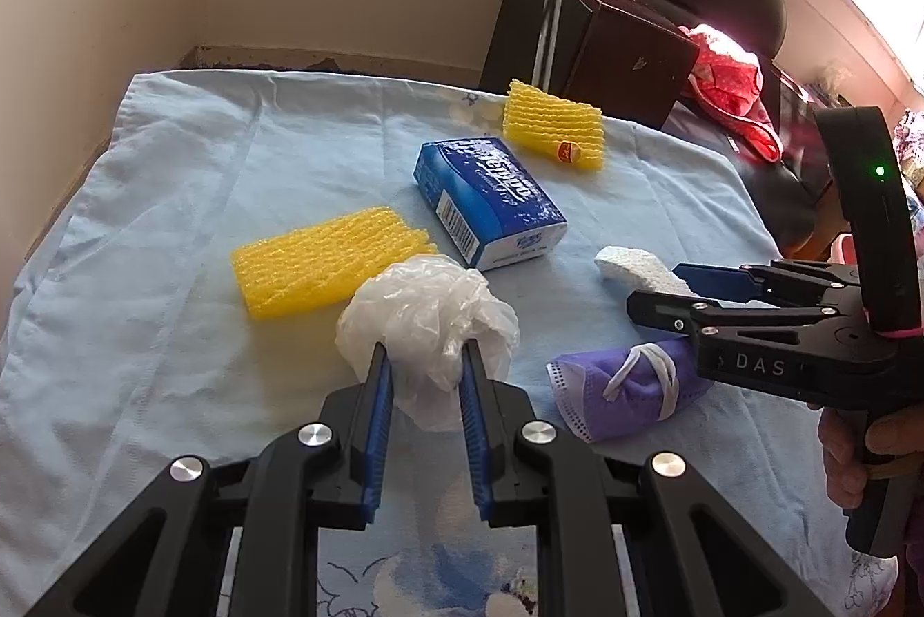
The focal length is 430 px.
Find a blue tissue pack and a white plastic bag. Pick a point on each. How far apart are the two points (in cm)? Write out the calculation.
Blue tissue pack: at (494, 211), depth ≈ 20.1 cm
White plastic bag: at (425, 304), depth ≈ 12.4 cm
Offset across the image ≈ 4.7 cm
Depth offset = 20.1 − 12.4 = 7.7 cm
Total distance = √(offset across the image² + depth offset²) = √(4.7² + 7.7²) = 9.0 cm
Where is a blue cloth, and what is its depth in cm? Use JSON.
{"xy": [134, 360], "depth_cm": 14.3}
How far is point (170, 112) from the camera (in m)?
0.225
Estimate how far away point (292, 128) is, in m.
0.257
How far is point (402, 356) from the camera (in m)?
0.116
